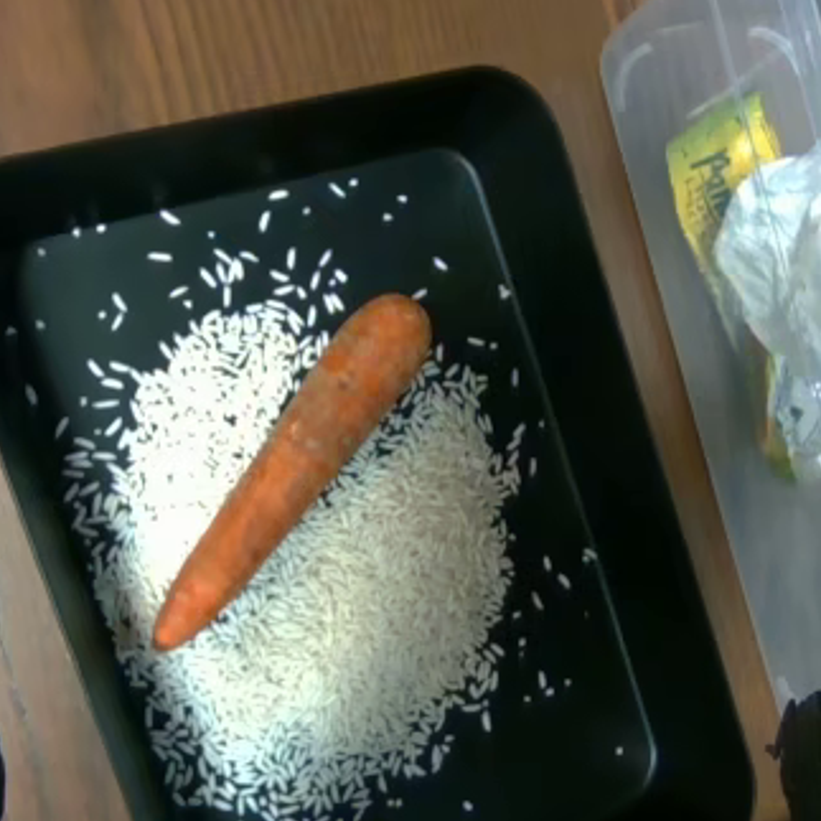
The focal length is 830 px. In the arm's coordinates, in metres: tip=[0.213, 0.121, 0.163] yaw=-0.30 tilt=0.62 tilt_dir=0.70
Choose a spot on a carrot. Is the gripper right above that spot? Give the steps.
Carrot: at (359, 379)
Spot straight below the gripper: (189, 590)
Offset right in the picture ≈ 0.048 m
Offset up in the picture ≈ 0.062 m
Picture right, in the arm's axes = (cos(yaw), sin(yaw)) = (cos(-0.30), sin(-0.30)) = (0.955, -0.296)
Picture up, in the arm's axes = (-sin(yaw), cos(yaw)) = (0.296, 0.955)
Move = offset right · picture right + offset up · picture up = 0.048 · (0.955, -0.296) + 0.062 · (0.296, 0.955) = (0.064, 0.045) m
Goal = tip + move = (0.213, 0.121) + (0.064, 0.045) = (0.277, 0.166) m
Length of the move = √(0.064² + 0.045²) = 0.078 m
Lined up (within 0.02 m)? 0.078 ≥ 0.02, so no
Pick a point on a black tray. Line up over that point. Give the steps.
Black tray: at (596, 814)
Spot straight below the gripper: (189, 590)
Offset right in the picture ≈ 0.149 m
Offset up in the picture ≈ -0.089 m
Picture right, in the arm's axes = (cos(yaw), sin(yaw)) = (cos(-0.30), sin(-0.30)) = (0.955, -0.296)
Picture up, in the arm's axes = (-sin(yaw), cos(yaw)) = (0.296, 0.955)
Move = offset right · picture right + offset up · picture up = 0.149 · (0.955, -0.296) + (-0.089) · (0.296, 0.955) = (0.116, -0.129) m
Goal = tip + move = (0.213, 0.121) + (0.116, -0.129) = (0.329, -0.008) m
Length of the move = √(0.116² + (-0.129)²) = 0.173 m
Lined up before moving (within 0.02 m)? 0.173 ≥ 0.02, so no
